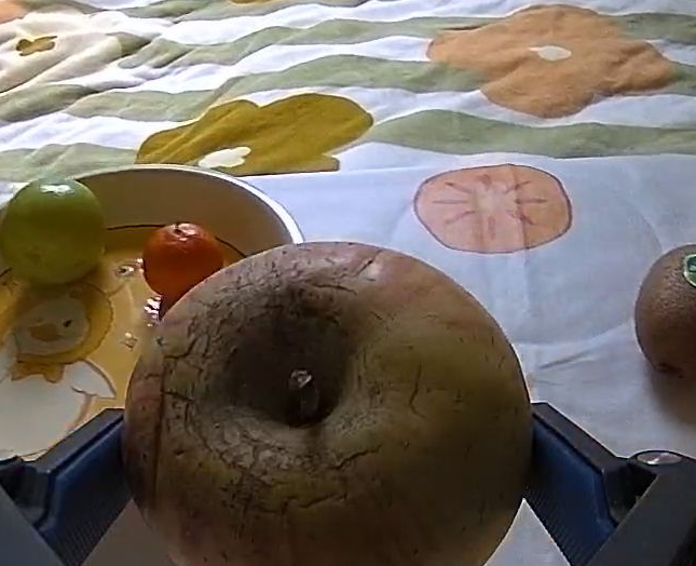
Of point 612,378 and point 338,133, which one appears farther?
point 338,133

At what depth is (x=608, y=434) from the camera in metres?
0.292

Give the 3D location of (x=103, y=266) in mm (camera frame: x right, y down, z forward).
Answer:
(-121, -8, 386)

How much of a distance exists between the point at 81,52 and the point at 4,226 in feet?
2.510

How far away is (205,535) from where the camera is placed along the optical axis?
4.49 inches

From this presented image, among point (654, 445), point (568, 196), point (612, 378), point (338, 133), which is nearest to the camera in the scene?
point (654, 445)

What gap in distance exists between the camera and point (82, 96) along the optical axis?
96.3 cm

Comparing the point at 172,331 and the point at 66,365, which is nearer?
the point at 172,331

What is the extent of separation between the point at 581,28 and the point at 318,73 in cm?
34.3

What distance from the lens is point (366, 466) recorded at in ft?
0.365

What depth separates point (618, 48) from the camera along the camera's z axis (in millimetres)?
900

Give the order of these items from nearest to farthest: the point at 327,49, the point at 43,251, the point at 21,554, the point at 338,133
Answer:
the point at 21,554
the point at 43,251
the point at 338,133
the point at 327,49

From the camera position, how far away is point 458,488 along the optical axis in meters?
0.113

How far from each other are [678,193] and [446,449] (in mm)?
338

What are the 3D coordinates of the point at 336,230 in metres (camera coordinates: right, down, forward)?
(-0.006, -0.026, 0.401)

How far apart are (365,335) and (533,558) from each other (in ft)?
0.560

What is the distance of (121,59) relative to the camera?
1.028 m

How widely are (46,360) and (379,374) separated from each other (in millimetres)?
261

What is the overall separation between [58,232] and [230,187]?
0.084 m

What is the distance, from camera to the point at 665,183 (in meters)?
0.409

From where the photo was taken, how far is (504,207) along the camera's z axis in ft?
1.325

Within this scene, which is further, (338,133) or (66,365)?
(338,133)

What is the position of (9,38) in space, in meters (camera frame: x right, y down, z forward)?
(-0.493, -0.352, 1.060)
